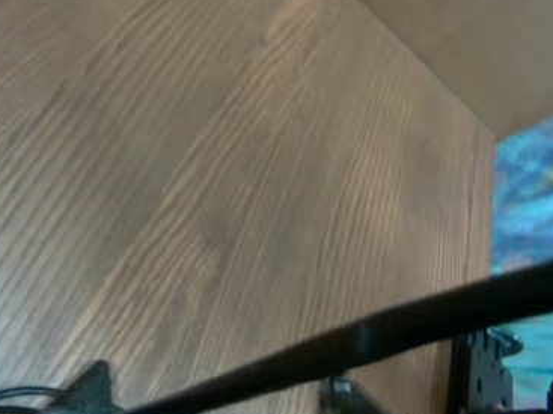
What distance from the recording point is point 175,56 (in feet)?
1.584

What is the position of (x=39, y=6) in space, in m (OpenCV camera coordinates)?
(-0.205, -0.175, 0.406)

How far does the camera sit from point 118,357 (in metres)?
0.331

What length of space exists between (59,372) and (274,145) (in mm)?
311

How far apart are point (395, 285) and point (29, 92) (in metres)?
0.412

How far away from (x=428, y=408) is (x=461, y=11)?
56.5cm

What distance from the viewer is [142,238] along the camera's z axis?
379mm

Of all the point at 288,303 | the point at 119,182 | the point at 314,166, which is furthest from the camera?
the point at 314,166

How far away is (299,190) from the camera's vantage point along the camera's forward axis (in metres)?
0.515

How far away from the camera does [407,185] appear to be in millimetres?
646

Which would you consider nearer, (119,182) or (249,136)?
(119,182)

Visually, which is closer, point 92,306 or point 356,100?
point 92,306

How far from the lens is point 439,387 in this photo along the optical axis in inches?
20.74

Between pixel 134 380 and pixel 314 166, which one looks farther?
pixel 314 166

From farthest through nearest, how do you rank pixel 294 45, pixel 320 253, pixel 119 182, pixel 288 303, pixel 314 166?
pixel 294 45
pixel 314 166
pixel 320 253
pixel 288 303
pixel 119 182

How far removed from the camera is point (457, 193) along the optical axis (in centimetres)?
71.8

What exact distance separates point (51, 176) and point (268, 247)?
20.2 centimetres

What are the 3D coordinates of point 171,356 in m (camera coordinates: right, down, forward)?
(-0.079, 0.111, 0.356)

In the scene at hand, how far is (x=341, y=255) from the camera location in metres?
0.517

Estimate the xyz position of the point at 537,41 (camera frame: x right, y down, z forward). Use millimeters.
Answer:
(377, -242, 759)

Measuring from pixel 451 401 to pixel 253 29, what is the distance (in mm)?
460

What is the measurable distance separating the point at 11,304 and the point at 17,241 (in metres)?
0.044

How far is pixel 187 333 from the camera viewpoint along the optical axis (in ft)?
1.221
